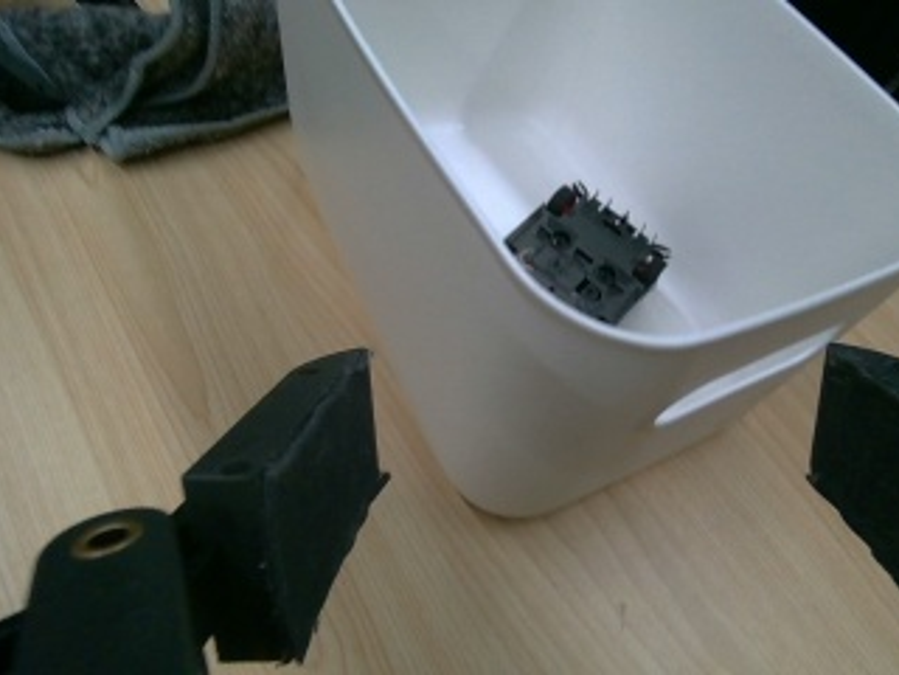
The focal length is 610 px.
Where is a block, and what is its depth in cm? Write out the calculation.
Location: (591, 254)
Edges: (536, 211), (639, 298)
Span in pixels = √((639 − 536)² + (298 − 211)²) = 135 px
True span ≈ 6.7 cm
Distance from the camera = focal length × true span / span in pixels = 610 × 6.7 / 135 = 30.3 cm
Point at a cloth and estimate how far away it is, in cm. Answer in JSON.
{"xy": [102, 71], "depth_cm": 29.6}
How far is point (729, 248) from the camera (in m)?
0.32
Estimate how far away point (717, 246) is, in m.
0.33
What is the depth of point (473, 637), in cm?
22.8
